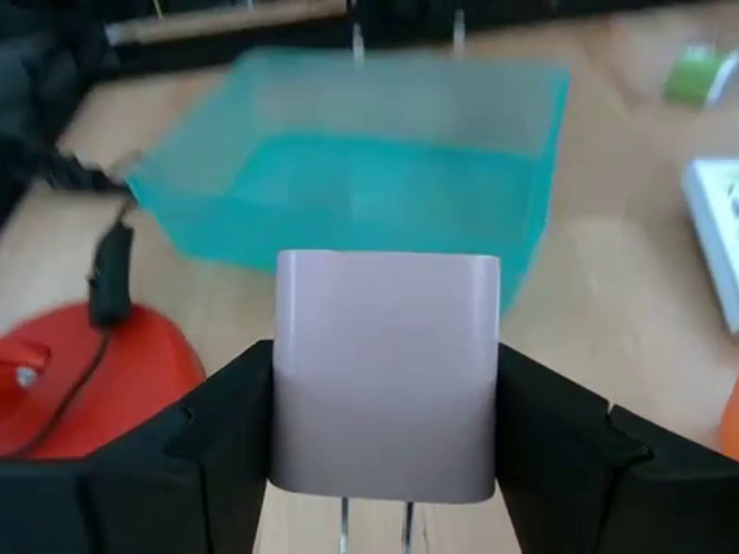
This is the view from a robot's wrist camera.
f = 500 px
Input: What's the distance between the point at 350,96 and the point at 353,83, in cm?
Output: 1.0cm.
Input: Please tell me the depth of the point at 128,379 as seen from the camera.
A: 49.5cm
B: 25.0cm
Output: B
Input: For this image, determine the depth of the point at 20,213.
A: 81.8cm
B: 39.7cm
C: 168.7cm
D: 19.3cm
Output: B
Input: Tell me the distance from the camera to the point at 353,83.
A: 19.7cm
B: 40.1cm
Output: B
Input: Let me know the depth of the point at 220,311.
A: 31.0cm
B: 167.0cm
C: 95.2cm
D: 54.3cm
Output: A
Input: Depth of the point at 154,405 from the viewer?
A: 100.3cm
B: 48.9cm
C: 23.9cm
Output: C
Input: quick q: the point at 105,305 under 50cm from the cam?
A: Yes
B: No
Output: A
